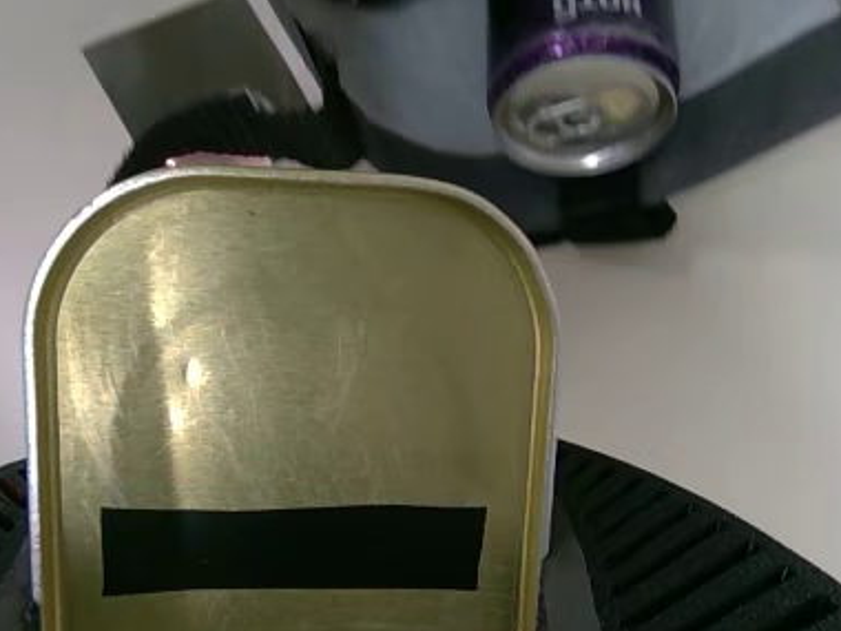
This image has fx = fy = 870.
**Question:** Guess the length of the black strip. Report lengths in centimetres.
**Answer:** Approximately 4.0 cm.

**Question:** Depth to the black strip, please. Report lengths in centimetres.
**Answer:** Approximately 9.3 cm.

